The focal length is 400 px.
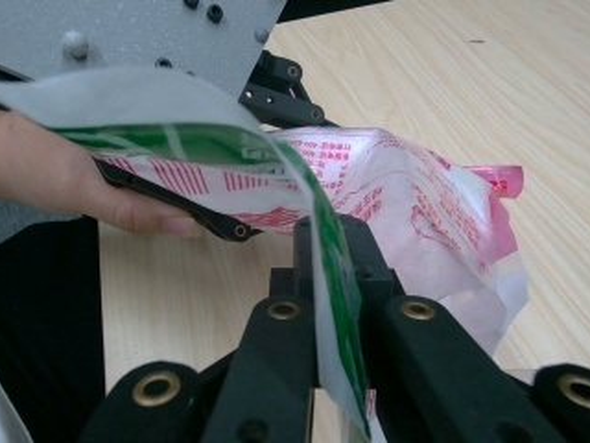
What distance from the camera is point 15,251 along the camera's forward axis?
36.9 cm

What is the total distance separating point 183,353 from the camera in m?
0.229

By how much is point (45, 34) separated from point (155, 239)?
19.7 centimetres

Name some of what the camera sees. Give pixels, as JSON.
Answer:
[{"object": "bag", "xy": [336, 305]}]

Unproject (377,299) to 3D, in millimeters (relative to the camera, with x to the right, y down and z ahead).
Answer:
(16, 15, 79)

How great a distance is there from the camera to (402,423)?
0.067 metres

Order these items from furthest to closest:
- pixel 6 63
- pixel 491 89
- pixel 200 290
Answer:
pixel 491 89 → pixel 200 290 → pixel 6 63

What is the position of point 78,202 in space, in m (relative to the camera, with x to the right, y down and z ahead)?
(-0.100, -0.009, 0.183)

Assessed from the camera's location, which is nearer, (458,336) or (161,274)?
(458,336)

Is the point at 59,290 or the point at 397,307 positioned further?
the point at 59,290

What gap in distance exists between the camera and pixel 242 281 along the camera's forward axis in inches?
10.00

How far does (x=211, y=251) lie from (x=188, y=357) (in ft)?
0.229

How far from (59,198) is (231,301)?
0.111m

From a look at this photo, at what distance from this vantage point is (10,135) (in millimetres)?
191

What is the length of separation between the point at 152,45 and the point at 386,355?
0.096 m

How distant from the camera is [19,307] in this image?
0.326 metres

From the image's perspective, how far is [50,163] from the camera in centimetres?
18.3

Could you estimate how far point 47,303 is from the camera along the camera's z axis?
0.331 metres
